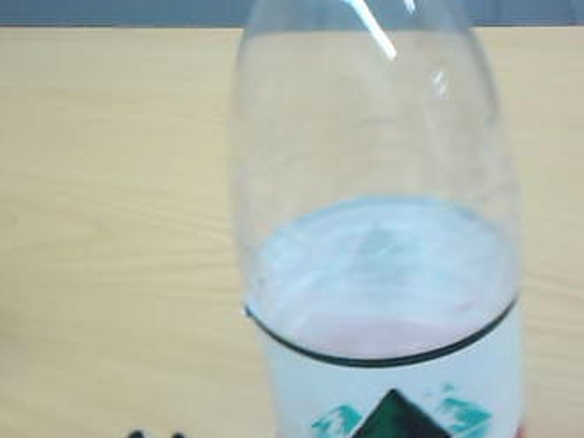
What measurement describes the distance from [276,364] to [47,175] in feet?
1.387

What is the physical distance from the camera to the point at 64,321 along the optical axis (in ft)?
1.354

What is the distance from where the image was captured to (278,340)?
179 mm

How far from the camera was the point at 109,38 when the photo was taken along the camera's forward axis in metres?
0.840

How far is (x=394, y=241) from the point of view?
6.71 inches

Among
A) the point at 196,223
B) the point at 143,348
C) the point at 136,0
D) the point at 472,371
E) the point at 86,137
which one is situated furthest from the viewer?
the point at 136,0

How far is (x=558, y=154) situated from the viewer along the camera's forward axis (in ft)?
1.617

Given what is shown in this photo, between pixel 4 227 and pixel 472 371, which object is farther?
pixel 4 227

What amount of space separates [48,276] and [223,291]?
107mm

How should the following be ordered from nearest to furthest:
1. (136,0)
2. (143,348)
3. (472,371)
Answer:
1. (472,371)
2. (143,348)
3. (136,0)

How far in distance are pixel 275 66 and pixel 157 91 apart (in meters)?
0.531

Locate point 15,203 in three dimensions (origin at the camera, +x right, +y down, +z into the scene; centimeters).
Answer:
(-18.6, -1.0, 53.5)

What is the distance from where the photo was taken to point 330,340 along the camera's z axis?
17.1 centimetres

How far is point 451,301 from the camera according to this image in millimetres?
170

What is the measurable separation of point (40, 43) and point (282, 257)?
765 millimetres

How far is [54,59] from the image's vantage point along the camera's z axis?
80.1 cm

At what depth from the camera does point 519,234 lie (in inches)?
16.69

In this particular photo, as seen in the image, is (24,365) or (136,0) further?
(136,0)

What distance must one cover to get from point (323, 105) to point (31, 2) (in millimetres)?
2526

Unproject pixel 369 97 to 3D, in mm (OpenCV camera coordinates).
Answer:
(16, -25, 164)

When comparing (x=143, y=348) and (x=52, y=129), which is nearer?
(x=143, y=348)

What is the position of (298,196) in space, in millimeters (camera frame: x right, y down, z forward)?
(1, -5, 172)

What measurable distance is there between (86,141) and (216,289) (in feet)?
0.801
